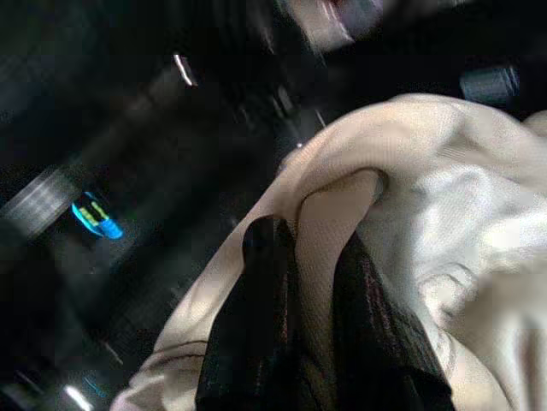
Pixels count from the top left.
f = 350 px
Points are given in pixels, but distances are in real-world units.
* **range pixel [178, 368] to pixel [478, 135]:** 11.9 centimeters.
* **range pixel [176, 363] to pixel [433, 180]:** 9.3 centimeters.
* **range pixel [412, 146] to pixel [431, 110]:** 1.4 centimeters.
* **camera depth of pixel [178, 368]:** 10.5 centimeters.
